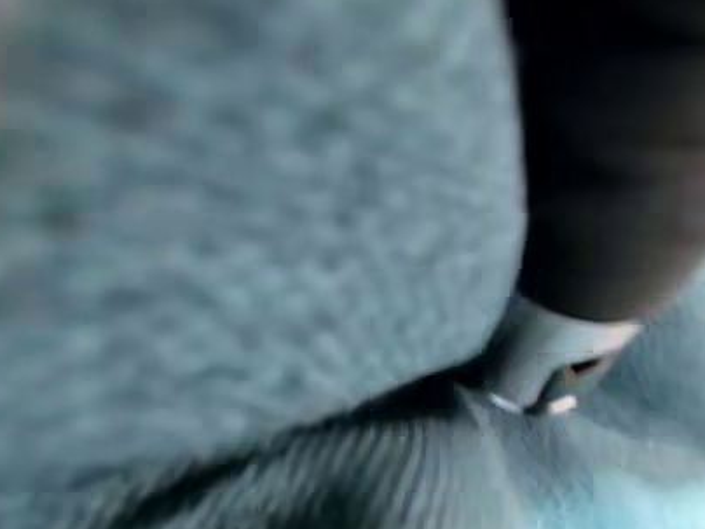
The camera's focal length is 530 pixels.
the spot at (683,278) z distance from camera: 7.2 cm
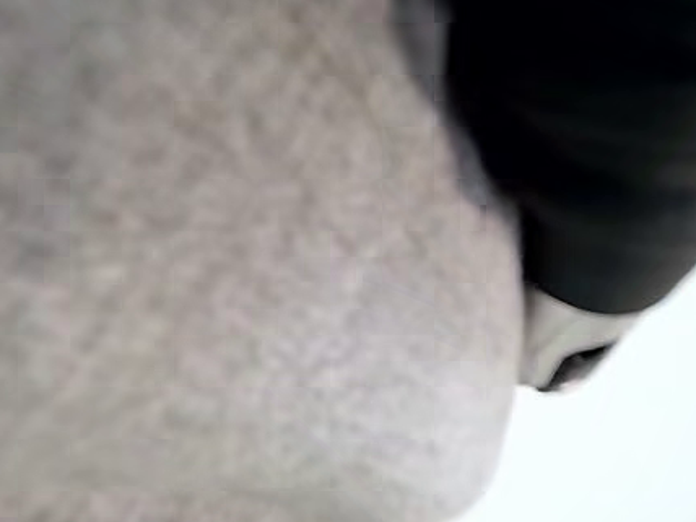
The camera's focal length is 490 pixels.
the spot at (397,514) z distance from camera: 7.3 cm
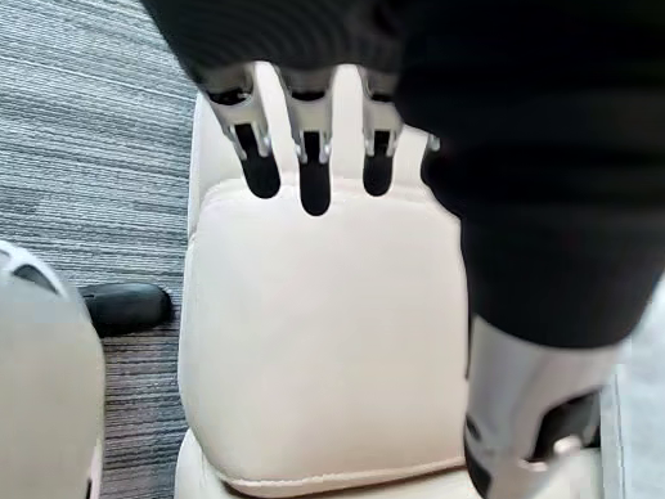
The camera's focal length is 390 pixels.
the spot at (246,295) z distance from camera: 23.1 cm
